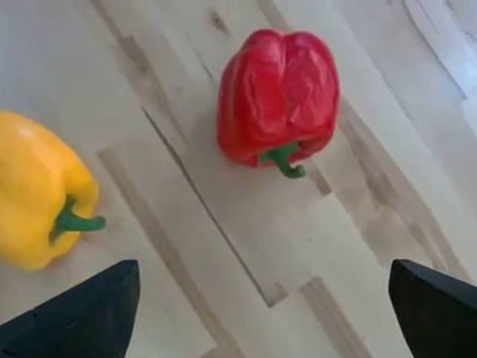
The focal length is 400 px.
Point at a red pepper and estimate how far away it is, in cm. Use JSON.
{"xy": [278, 100], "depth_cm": 22.0}
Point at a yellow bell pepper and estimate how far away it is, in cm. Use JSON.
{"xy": [11, 179], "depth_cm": 19.2}
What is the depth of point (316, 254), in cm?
28.7
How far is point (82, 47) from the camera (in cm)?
27.8
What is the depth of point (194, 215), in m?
0.276
